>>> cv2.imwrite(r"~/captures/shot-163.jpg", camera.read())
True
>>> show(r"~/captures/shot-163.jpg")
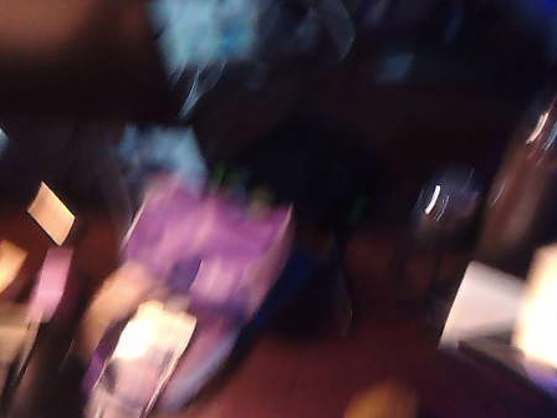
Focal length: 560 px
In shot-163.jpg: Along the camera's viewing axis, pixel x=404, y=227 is 64 centimeters out.
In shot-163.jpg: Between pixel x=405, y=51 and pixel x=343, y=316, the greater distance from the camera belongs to pixel x=405, y=51.
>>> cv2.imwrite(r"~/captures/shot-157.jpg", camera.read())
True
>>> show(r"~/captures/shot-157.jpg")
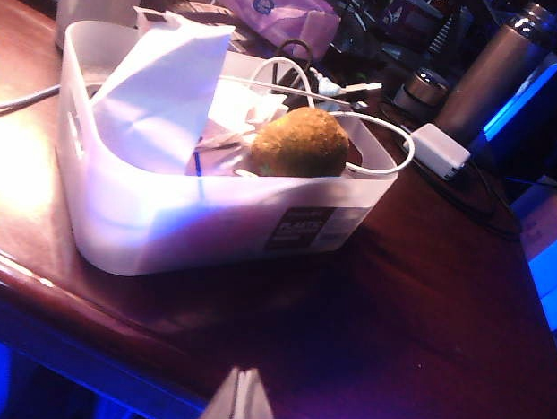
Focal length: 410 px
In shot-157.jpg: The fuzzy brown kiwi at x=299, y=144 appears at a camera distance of 26 centimeters.
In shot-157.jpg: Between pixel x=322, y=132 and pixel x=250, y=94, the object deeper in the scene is pixel x=250, y=94.
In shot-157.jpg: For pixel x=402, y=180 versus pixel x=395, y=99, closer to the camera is pixel x=402, y=180.
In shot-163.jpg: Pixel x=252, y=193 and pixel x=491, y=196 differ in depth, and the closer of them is pixel x=491, y=196.
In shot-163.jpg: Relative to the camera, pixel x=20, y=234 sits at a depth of 65 centimeters.
